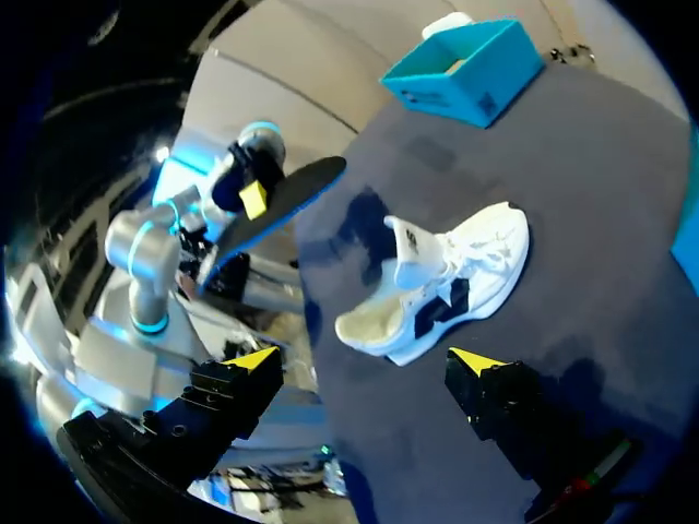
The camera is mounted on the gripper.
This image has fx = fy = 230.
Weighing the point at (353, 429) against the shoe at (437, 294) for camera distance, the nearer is the shoe at (437, 294).
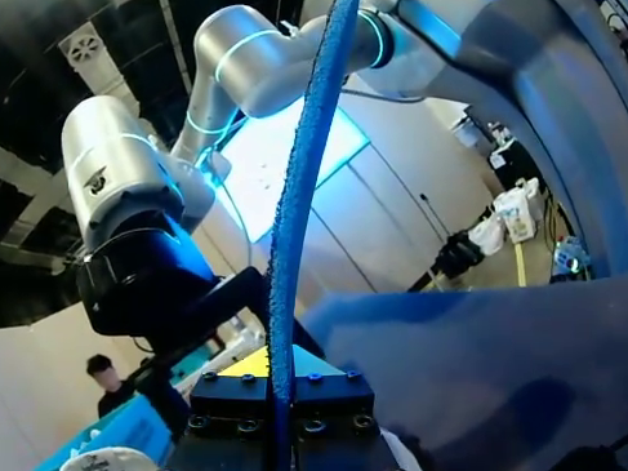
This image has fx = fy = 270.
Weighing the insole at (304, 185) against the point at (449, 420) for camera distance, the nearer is the insole at (304, 185).
